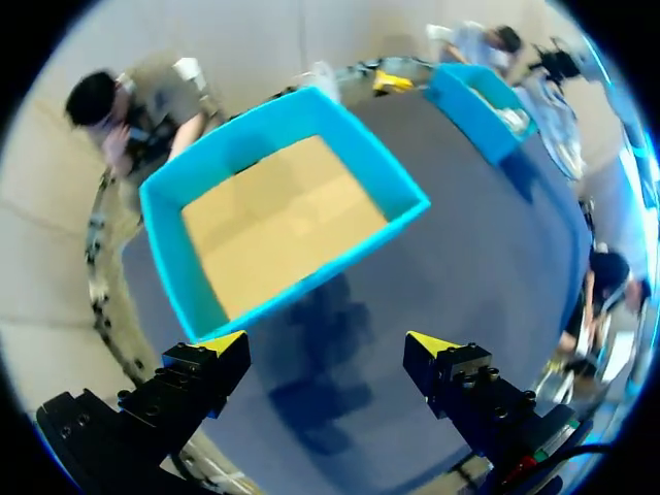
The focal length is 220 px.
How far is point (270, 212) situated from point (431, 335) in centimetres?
39.7

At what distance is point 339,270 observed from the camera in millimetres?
358

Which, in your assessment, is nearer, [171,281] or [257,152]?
[171,281]

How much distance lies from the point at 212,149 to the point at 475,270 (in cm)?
58.6

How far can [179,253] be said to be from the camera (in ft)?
1.039

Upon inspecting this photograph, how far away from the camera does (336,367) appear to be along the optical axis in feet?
1.176

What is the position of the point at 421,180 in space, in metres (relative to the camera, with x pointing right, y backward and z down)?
(0.210, -0.442, -0.161)

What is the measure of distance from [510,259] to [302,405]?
23.31 inches

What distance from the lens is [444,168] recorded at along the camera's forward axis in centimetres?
45.5

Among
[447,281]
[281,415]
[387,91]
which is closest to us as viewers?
[281,415]

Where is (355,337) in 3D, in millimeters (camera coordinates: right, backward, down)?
(49, -371, 154)

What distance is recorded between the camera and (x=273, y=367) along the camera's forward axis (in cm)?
35.3

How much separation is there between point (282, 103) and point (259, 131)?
6.9cm

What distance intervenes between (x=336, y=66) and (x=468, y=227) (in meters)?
1.869

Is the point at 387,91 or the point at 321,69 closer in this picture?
the point at 321,69

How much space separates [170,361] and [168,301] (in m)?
0.413

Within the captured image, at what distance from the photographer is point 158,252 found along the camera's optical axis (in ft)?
0.820

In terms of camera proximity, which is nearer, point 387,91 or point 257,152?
point 257,152

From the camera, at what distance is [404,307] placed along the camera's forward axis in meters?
0.385

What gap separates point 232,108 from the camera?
3.937 feet

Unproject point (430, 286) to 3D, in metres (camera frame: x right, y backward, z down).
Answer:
(0.202, -0.394, 0.066)

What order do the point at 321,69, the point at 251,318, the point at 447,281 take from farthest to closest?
the point at 321,69 → the point at 447,281 → the point at 251,318

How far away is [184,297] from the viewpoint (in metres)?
0.260
